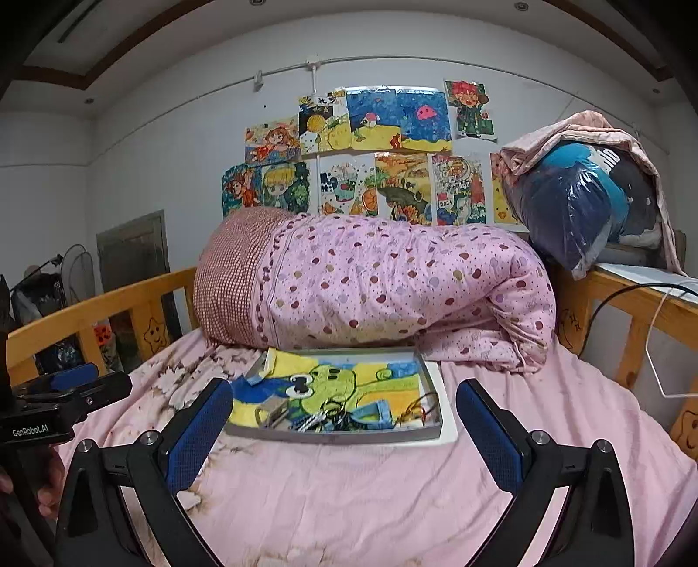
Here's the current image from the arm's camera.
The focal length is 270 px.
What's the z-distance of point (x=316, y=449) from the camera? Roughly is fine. 351 millimetres.
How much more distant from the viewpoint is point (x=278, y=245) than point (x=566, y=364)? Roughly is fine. 285 millimetres.
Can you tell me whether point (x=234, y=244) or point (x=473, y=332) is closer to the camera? Point (x=473, y=332).
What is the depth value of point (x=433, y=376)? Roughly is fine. 512 millimetres.
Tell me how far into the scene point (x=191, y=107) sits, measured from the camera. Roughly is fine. 1136 millimetres.
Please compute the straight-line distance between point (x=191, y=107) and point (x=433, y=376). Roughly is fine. 1886 millimetres.
